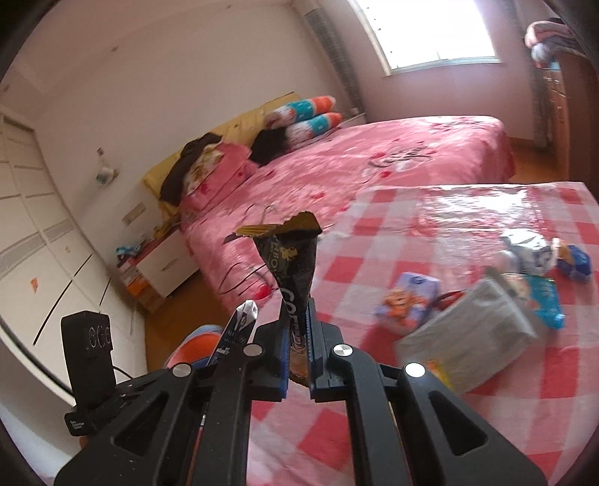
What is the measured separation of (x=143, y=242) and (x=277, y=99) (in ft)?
6.843

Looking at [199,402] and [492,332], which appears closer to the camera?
[199,402]

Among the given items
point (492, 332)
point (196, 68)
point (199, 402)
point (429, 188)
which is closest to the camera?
point (199, 402)

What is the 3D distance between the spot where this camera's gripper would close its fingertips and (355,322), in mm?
171

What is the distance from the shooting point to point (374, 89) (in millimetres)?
2282

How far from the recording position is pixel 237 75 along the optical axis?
192.8 cm

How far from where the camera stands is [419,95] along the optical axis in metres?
1.919

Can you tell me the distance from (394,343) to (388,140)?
121.5 centimetres

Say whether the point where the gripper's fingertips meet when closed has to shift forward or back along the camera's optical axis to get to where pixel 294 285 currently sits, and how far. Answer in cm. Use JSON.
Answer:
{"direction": "back", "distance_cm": 3.9}

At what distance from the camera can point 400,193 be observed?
1.514 feet

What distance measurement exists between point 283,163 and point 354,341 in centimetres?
164.5

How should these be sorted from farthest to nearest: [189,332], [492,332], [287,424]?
[189,332], [287,424], [492,332]

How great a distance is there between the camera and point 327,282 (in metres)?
0.356

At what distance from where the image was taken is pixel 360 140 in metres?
1.387

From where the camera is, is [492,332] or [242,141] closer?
[492,332]

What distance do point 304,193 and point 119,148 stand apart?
1.897 metres

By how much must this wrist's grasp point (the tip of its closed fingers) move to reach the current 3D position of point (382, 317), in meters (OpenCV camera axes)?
(0.089, 0.042, 0.110)

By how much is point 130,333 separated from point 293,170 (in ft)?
5.655

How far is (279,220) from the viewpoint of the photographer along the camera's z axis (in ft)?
2.936

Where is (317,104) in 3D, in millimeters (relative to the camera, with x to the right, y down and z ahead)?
(148, -1376, 1911)

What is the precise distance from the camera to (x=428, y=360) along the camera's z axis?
170mm

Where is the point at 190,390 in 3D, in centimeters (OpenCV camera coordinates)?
(-3.7, 4.7, 5.9)

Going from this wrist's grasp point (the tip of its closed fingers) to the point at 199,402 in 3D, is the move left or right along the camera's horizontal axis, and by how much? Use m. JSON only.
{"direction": "left", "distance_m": 0.037}

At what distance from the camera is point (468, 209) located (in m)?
0.326

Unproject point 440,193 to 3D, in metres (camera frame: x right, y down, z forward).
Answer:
(0.280, -0.110, 0.399)

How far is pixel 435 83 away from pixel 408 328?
269.3 centimetres

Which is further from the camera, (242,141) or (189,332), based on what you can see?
(242,141)
